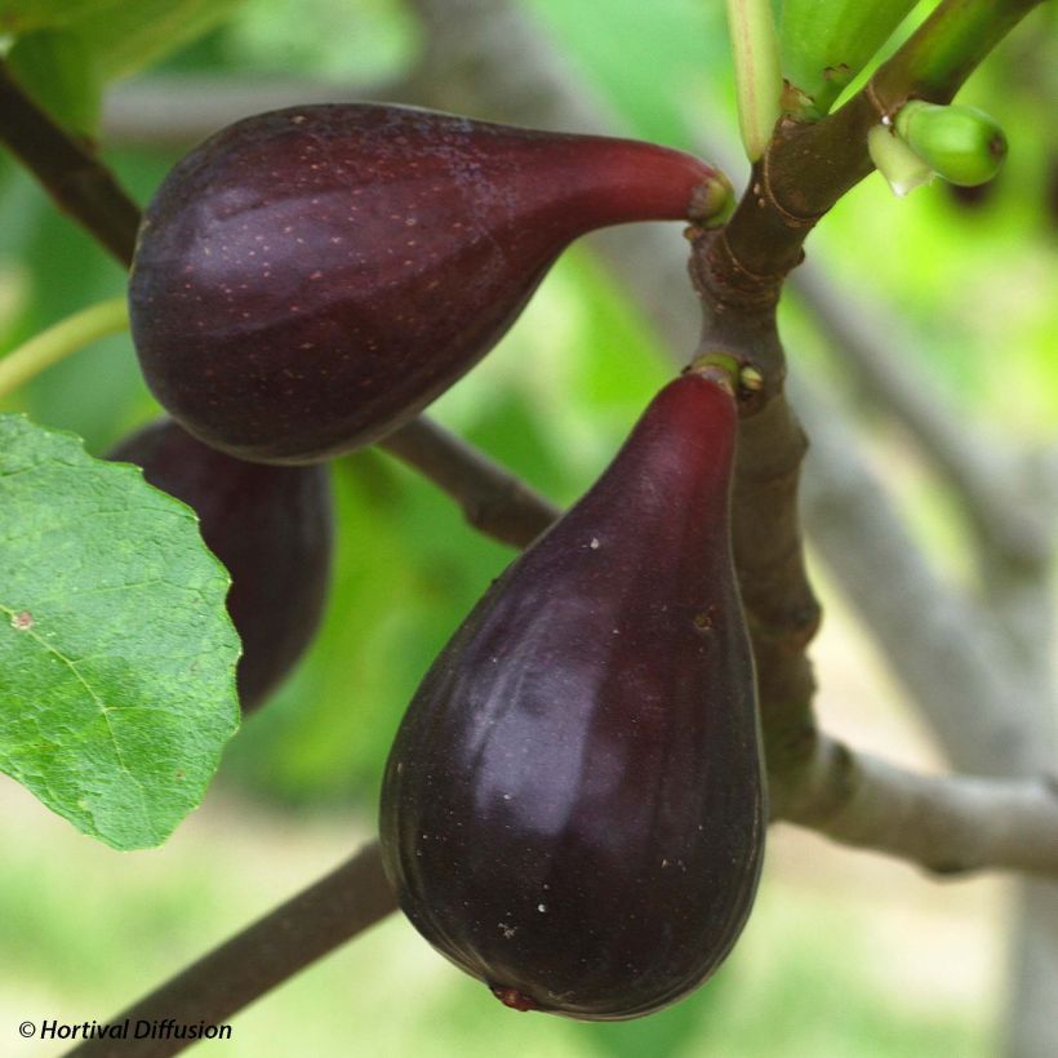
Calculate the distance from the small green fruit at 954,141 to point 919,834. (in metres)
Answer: Around 0.18 metres.
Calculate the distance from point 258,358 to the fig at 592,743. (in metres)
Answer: Around 0.07 metres.
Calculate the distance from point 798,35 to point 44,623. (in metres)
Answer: Around 0.12 metres.
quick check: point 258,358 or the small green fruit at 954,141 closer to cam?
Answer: The small green fruit at 954,141 is the nearer one.
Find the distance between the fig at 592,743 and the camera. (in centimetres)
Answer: Roughly 31 centimetres.
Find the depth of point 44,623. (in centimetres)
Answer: Maybe 31 centimetres.
